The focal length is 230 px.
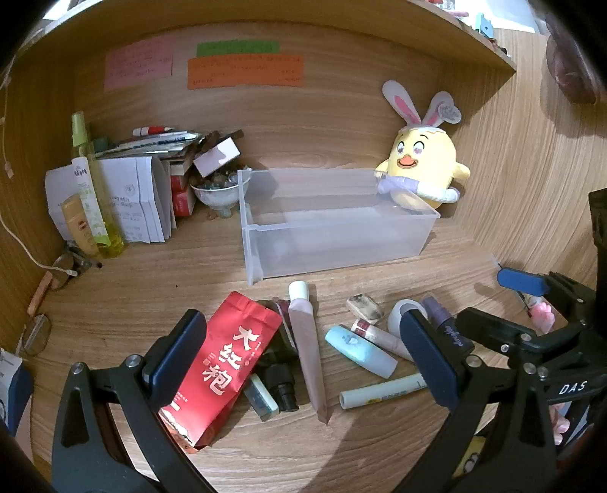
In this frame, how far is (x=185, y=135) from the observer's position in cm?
27.7

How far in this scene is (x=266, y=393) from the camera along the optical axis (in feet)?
0.467

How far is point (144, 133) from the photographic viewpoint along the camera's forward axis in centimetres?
31.5

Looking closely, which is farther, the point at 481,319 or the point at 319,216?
the point at 319,216

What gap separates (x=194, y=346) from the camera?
89 millimetres

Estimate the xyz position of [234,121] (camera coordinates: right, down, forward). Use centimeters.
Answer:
(-12.5, -22.7, 36.9)

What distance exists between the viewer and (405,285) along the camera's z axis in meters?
0.276

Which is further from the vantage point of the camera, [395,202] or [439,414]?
[395,202]

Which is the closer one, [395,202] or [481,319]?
[481,319]

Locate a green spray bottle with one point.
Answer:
[91, 182]

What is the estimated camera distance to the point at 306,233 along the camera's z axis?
237mm

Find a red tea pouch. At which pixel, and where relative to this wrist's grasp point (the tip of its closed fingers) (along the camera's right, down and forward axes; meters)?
(227,364), offset (-0.055, 0.052, 0.018)

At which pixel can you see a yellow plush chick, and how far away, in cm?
[425, 167], 36.2 cm

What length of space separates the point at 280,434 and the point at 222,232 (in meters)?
0.281

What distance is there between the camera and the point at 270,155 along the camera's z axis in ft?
1.405

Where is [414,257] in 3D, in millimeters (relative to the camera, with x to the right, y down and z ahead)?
(169, 18, 325)

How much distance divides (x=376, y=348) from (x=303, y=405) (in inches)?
3.24

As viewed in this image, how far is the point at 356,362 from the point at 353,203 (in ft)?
0.989

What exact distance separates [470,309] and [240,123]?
1.414 feet

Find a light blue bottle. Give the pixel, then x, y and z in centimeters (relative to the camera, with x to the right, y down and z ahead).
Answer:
(360, 350), at (5.1, 9.4, 18.8)

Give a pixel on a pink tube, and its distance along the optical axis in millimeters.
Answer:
(307, 341), 192 millimeters

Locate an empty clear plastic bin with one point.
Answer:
[334, 223]

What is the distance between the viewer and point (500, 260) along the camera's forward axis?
31.9 cm
